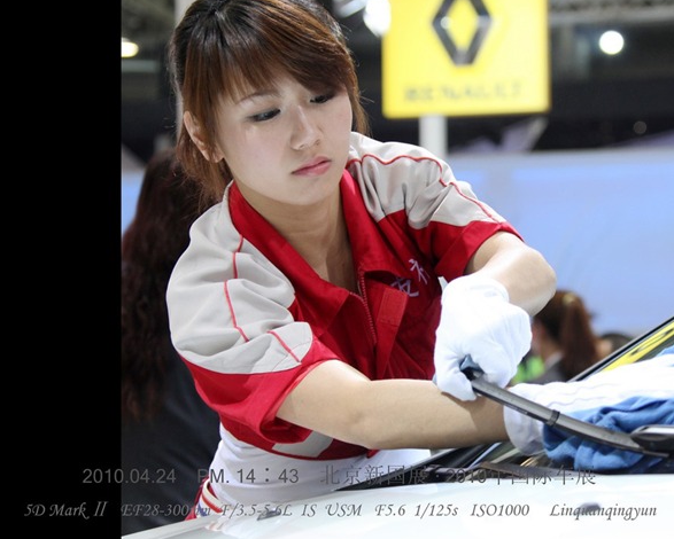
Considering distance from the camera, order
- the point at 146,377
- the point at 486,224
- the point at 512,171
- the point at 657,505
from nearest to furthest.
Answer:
the point at 657,505 → the point at 486,224 → the point at 146,377 → the point at 512,171

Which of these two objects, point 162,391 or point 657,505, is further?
point 162,391

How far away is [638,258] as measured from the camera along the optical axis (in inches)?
296

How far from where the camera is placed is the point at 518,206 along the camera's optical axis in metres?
7.26

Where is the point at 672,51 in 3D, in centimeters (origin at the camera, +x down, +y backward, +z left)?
(-249, -1156, -381)

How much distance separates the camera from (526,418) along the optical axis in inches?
45.8

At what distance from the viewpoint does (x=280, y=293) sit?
4.19 feet

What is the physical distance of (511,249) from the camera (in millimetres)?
1377

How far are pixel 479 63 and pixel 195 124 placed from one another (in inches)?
144

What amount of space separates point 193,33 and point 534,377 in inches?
108

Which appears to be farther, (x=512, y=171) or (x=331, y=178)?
(x=512, y=171)

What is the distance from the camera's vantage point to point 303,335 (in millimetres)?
1217

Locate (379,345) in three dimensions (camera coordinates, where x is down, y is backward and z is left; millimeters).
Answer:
(102, -1376, -57)

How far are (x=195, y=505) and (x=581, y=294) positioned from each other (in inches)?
240

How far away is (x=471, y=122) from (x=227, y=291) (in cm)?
884

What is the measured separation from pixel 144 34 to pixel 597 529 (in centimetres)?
961

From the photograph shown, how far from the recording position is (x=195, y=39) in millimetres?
1251

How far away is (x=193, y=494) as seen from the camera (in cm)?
195

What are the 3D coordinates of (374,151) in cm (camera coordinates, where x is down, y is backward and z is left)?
(-17, -147, -5)

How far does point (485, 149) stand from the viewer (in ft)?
33.9

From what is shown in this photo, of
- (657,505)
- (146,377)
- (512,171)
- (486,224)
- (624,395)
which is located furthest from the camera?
(512,171)

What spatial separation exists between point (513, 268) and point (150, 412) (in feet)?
2.85

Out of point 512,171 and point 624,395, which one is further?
point 512,171
